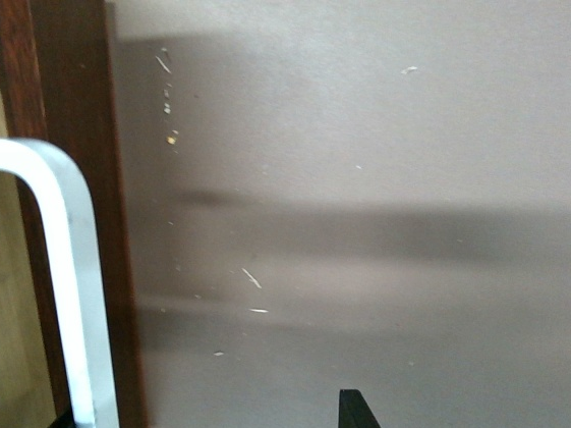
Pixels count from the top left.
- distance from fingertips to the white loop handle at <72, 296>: 3.2 in
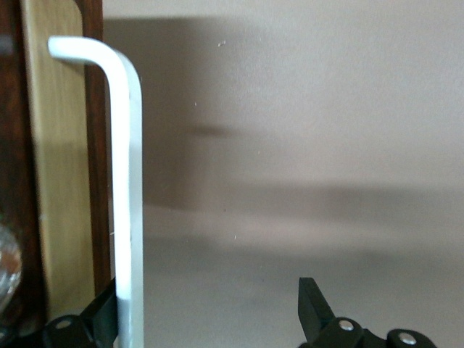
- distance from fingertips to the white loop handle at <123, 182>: 3.5 in
